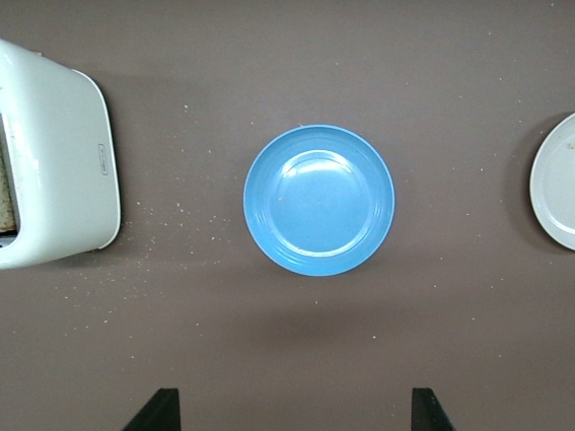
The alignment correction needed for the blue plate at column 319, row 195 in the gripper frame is 0.7 centimeters to the right and 10.1 centimeters up.
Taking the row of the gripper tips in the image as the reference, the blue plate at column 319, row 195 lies above it.
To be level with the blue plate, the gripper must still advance 38.0 centimeters.
